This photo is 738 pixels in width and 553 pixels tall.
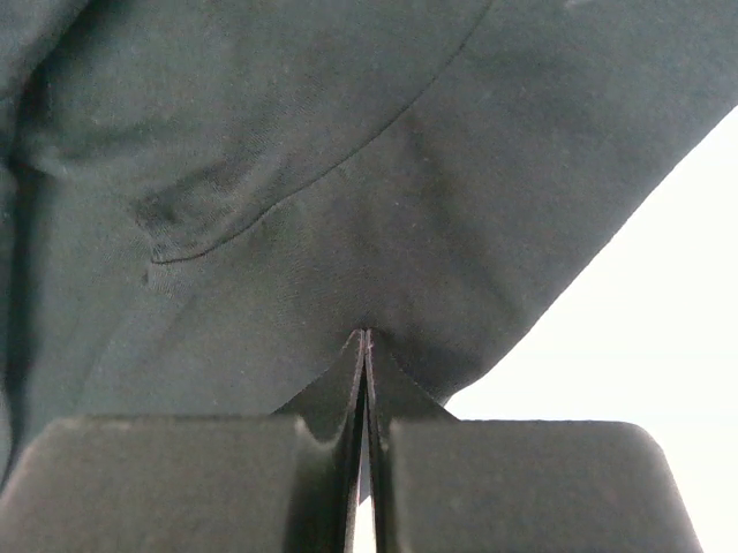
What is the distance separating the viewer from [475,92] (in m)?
0.120

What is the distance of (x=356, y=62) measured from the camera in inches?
4.74

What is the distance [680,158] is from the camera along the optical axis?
11.4 cm

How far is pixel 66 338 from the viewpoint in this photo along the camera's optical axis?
6.51 inches

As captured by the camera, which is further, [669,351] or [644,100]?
[669,351]

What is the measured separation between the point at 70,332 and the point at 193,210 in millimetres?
72

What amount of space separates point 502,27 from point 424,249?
2.41 inches

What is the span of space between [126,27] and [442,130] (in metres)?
0.094

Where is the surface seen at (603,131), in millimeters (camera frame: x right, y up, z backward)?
(61, 39, -116)

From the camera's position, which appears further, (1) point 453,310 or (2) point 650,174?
(1) point 453,310

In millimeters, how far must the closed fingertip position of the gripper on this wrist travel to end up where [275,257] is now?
39

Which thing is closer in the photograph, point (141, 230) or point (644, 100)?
point (644, 100)

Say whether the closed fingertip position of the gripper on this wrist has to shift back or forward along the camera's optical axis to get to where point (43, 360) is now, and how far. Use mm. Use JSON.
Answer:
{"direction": "forward", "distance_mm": 21}

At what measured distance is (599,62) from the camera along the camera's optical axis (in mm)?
112

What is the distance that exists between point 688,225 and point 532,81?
6.1 cm

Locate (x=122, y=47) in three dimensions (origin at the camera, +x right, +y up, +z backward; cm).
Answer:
(-7.1, 6.7, -12.8)

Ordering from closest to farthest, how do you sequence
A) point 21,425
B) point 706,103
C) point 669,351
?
point 706,103, point 669,351, point 21,425

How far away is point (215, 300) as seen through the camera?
14.9cm

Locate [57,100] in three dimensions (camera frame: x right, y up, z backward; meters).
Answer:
(-0.095, 0.055, -0.136)

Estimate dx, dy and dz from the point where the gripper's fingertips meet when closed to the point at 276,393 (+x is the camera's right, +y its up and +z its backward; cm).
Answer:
(-3.1, -2.0, -0.9)

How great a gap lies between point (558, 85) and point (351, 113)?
0.180 ft

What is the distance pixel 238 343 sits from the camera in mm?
152

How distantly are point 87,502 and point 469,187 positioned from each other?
0.115 meters

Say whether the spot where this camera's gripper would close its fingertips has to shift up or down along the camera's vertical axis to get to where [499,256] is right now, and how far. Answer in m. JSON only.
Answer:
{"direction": "up", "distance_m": 0.026}

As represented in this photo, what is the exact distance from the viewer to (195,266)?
0.146 meters

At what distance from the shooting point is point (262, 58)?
0.407 feet

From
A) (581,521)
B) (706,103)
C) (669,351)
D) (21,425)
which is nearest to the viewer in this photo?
(581,521)
